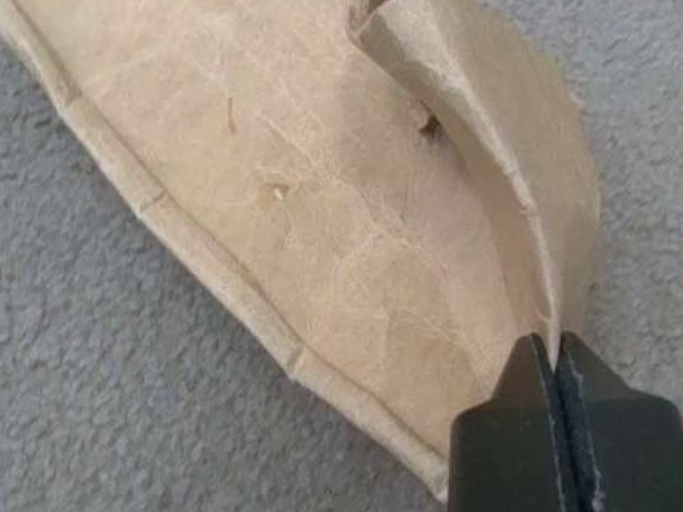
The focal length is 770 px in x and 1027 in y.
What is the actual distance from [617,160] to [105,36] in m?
0.140

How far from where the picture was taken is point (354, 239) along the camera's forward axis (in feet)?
0.608

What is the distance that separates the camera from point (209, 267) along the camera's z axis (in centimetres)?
18.1

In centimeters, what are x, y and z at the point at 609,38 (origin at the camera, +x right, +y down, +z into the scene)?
(7.8, -4.8, 22.0)

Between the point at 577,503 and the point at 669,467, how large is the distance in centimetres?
1.4

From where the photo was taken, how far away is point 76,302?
0.200m

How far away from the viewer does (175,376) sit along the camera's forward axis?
18.9 cm

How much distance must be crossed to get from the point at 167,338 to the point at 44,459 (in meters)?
0.033

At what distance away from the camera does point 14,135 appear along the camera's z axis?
0.735 feet

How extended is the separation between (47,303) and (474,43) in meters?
0.114

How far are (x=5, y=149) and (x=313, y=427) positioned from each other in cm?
10.3

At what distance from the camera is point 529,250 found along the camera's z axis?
0.475 feet

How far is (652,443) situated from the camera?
104 mm

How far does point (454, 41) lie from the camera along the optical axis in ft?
0.502

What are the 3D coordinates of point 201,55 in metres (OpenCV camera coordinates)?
(-0.035, -0.039, 0.218)

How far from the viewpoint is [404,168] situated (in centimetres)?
18.6

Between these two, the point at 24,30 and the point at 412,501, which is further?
the point at 24,30

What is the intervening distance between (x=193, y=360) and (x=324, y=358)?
36 mm

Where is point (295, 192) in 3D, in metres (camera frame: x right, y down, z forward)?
(-0.010, -0.011, 0.194)

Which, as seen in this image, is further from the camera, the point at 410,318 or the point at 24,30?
the point at 24,30
